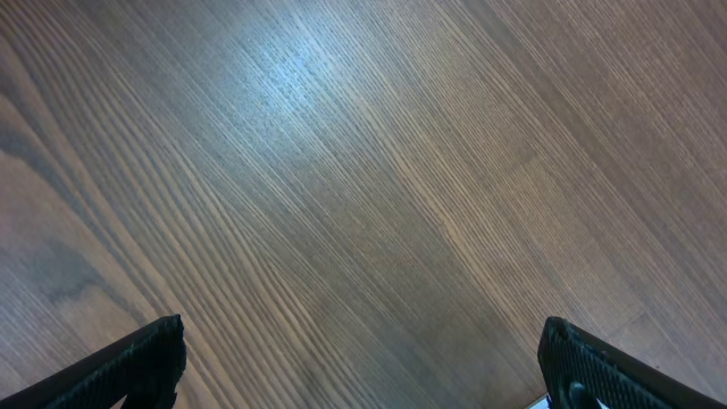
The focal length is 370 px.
[request] What depth would a depth sensor at the camera report for the surface at (539, 88), in cm?
[reply] 29.4 centimetres
[request] What depth would a depth sensor at the camera report for the surface at (620, 21), in cm?
[reply] 29.7 centimetres
[request] What depth would a depth sensor at the camera report for the surface at (295, 207), in cm?
[reply] 28.6 centimetres
[request] What depth would a depth sensor at the camera report for the surface at (82, 119), in cm?
[reply] 27.4 centimetres
[request] What depth would a depth sensor at the camera report for the surface at (636, 252), in cm?
[reply] 30.3 centimetres
[request] What depth would a depth sensor at the camera report for the surface at (30, 35), in cm?
[reply] 27.0 centimetres
[request] Measure the surface at (295, 207) to the surface at (620, 21), straight line. Measure in cm.
[reply] 30.3 centimetres
[request] What is the distance between the camera and the surface at (440, 217), in cm?
[reply] 29.2 centimetres
